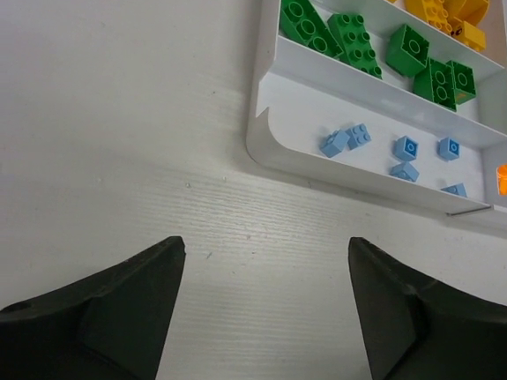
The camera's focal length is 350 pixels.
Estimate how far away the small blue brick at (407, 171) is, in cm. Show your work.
True span ≈ 2.1 cm
Edge pixels: (393, 166), (418, 175)
Apparent span = sqrt((418 - 393)^2 + (175 - 166)^2) = 27 px
Distance = focal length * true span / apparent span = 350 * 2.1 / 27 = 27.2 cm
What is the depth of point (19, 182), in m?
0.173
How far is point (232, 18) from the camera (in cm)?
25.1
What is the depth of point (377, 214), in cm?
28.0
